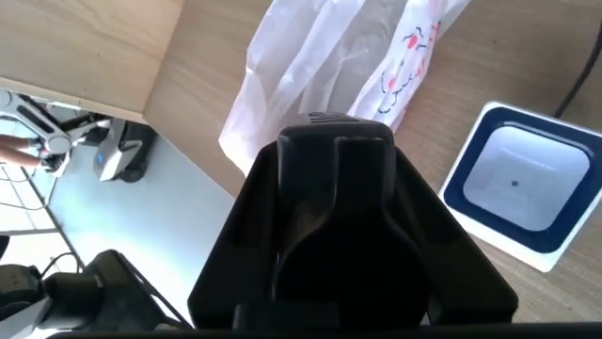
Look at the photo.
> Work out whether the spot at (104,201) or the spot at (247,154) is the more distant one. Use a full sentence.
Comparing the spot at (247,154) and the spot at (104,201), the more distant object is the spot at (104,201).
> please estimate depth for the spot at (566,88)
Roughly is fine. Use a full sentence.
Along the camera's viewing axis, the spot at (566,88) is 27 centimetres out.
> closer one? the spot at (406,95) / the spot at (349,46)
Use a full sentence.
Depth-wise, of the spot at (406,95) and the spot at (349,46), the nearer is the spot at (406,95).
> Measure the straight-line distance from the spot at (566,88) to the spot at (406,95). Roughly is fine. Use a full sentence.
The spot at (406,95) lies at a distance from the spot at (566,88) of about 14 centimetres.
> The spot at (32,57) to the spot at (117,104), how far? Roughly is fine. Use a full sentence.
In the real scene, the spot at (32,57) and the spot at (117,104) are separated by 15 centimetres, point to point.
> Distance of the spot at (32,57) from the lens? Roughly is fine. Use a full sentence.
From the lens, the spot at (32,57) is about 47 centimetres away.
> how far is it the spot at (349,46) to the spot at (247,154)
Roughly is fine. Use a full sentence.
The spot at (349,46) and the spot at (247,154) sit about 18 centimetres from each other.
